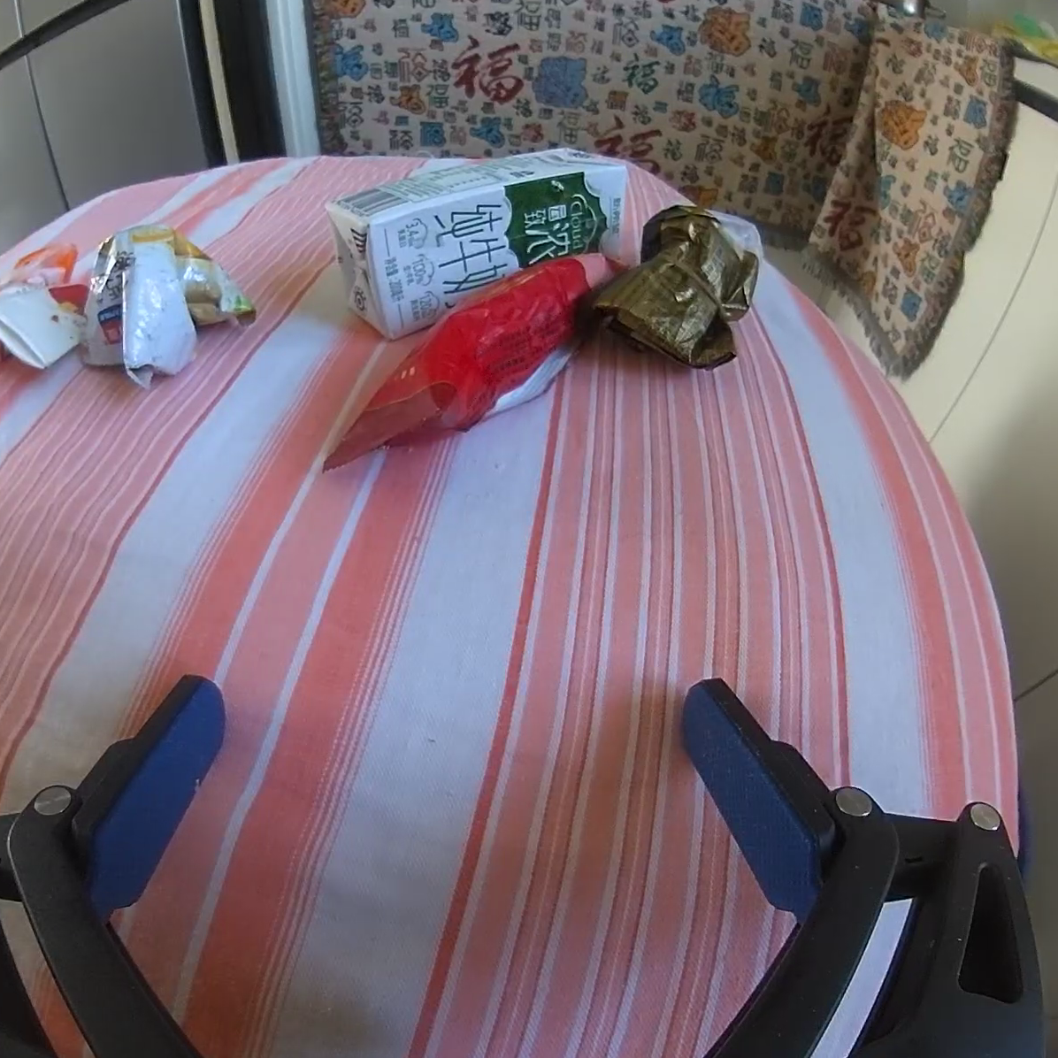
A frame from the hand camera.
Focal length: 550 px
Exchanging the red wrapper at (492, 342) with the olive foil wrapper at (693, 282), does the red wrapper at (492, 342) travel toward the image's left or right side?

Right

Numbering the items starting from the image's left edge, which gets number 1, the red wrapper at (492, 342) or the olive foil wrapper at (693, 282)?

The red wrapper

